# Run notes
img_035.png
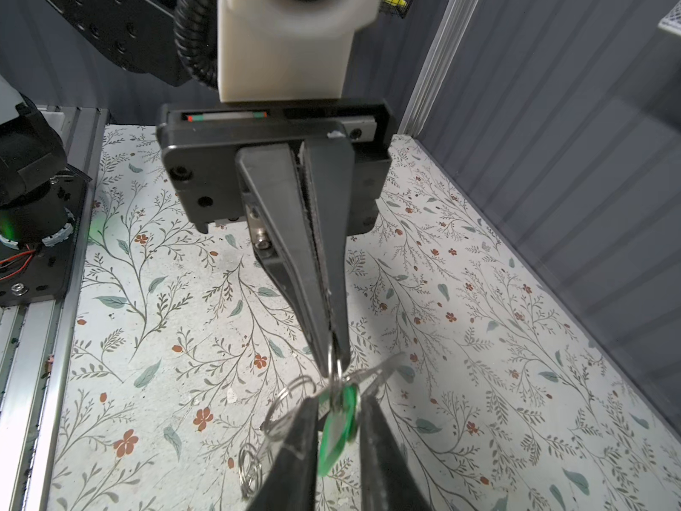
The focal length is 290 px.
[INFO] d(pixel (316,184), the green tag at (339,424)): 7.9 centimetres
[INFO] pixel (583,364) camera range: 45.0 centimetres
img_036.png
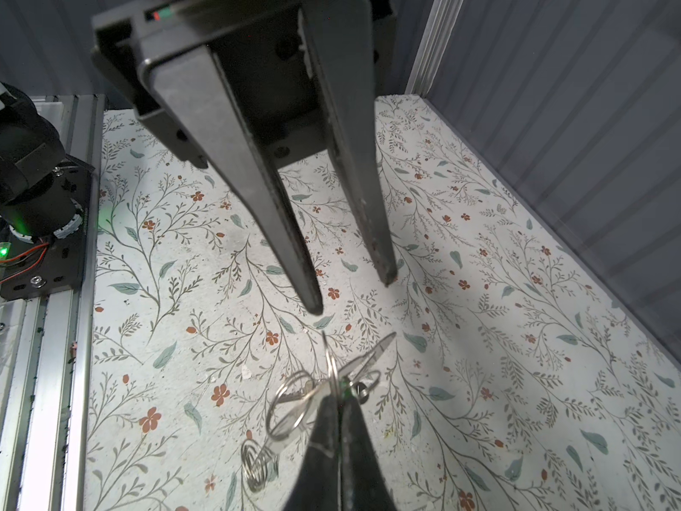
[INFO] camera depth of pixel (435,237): 47.7 centimetres
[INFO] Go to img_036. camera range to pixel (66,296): 33.0 centimetres
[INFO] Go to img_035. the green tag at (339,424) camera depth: 9.6 centimetres
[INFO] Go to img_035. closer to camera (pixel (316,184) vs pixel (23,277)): pixel (316,184)
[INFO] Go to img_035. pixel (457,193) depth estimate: 68.5 centimetres
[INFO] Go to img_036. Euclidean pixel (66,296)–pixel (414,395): 41.4 centimetres
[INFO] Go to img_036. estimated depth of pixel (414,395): 33.3 centimetres
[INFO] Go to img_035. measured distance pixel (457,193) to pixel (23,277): 75.2 centimetres
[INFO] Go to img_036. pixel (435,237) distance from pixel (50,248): 52.8 centimetres
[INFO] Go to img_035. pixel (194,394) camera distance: 29.9 centimetres
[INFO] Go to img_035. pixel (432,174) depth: 71.1 centimetres
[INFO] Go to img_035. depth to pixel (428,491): 29.9 centimetres
